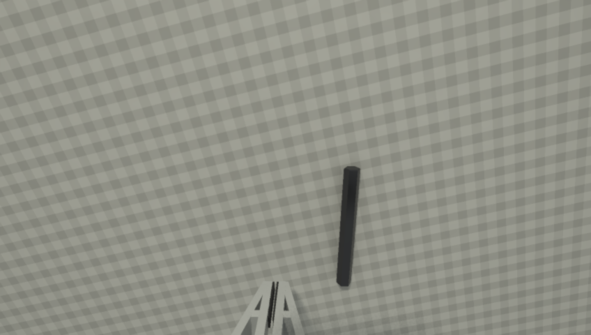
How far is the point at <420, 331> from me, looking through this camera?
A) 15 centimetres
B) 72 centimetres
C) 43 centimetres
D) 26 centimetres
-> A) 15 centimetres
From the viewpoint of this shot, is the point at <113, 300> under 7.1 centimetres away?
A) Yes
B) No
-> B) No
What distance separates the point at <466, 192> from the camera?
A) 6 centimetres
B) 13 centimetres
-> B) 13 centimetres
Can you tell how far the point at <1, 5> is from the camera?
A) 25 centimetres
B) 16 centimetres
C) 11 centimetres
-> C) 11 centimetres
If you measured straight from the point at <387, 295> to the point at <113, 300> with a ruler, what would you get?
A) 44 centimetres
B) 20 centimetres
C) 29 centimetres
D) 13 centimetres
-> D) 13 centimetres
